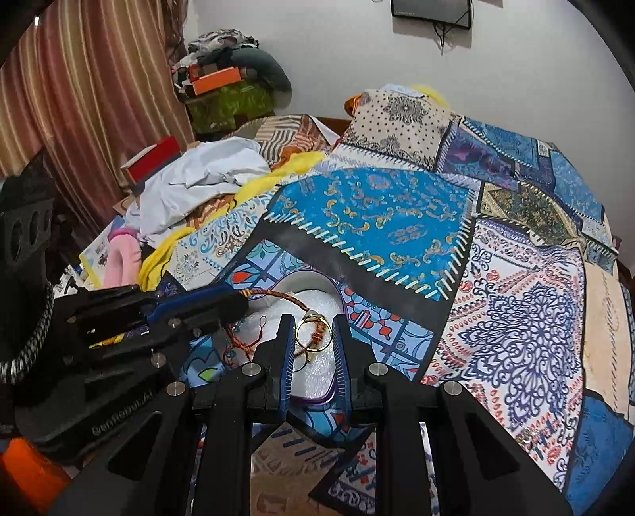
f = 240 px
Query: How far off is the surface at [438, 394] from whoever took this picture? (in cm)
Result: approx. 6.4 centimeters
Query: The surface at [266, 128] vs the patchwork bedspread near [515, 318]: how much deeper into the scene is the first? (in cm)
Result: approx. 77.7 centimeters
Query: What distance separates the surface at [311, 227] from the camera? (in cm)
Result: approx. 24.7 centimeters
Query: the depth at the surface at [382, 77]? (in cm)
Result: approx. 102.9 centimeters
Query: What's the camera depth reading for the surface at [495, 281]? (in cm)
Result: approx. 19.4 centimeters
Query: Which object lies further away from the lens, the surface at [316, 211] or the surface at [203, 357]?
Result: the surface at [316, 211]
